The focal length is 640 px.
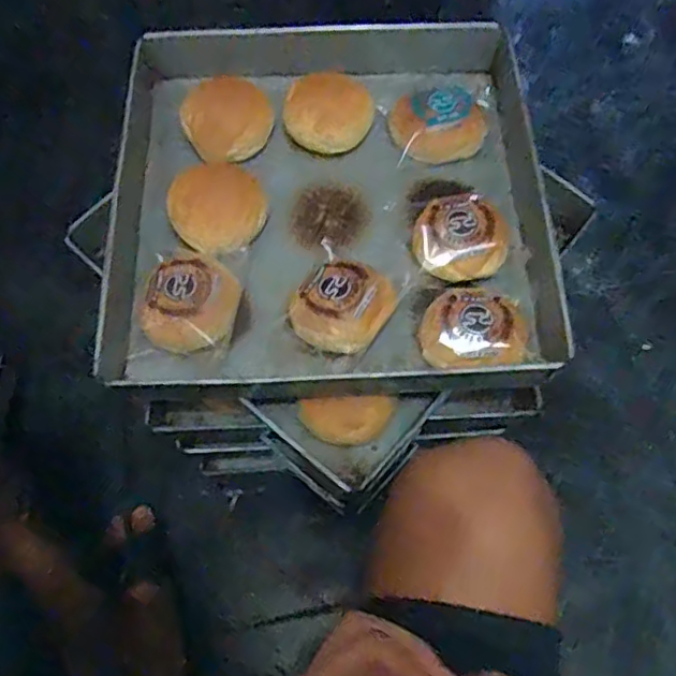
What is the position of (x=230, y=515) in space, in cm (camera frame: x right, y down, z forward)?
(-15.5, 25.5, 92.0)

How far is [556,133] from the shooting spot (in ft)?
3.947

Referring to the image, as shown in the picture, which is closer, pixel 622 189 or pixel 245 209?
pixel 245 209

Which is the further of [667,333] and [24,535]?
[667,333]

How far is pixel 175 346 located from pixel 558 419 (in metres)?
0.656

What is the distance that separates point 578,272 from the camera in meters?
1.065

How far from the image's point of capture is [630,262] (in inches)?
42.36

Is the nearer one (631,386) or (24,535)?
(24,535)

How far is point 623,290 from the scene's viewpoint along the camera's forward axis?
1.051 meters

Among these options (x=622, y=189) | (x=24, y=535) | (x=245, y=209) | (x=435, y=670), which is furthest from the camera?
(x=622, y=189)

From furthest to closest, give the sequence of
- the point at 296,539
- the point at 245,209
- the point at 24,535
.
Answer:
the point at 296,539 → the point at 24,535 → the point at 245,209

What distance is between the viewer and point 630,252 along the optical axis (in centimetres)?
109.1

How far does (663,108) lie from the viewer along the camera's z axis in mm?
1207

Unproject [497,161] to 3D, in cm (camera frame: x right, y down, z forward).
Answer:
(17.4, -19.3, 70.2)

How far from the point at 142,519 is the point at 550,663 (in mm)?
631

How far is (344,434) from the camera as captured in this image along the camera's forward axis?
618 mm

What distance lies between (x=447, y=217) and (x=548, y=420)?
49.9 centimetres

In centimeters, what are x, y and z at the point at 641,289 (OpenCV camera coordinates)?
(49.7, -8.0, 105.2)

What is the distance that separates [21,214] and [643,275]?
938 mm

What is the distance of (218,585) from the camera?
2.994 ft

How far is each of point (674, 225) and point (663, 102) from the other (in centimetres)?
26.1

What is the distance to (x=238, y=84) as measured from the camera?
67.3cm

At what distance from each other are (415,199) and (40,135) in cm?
44.4
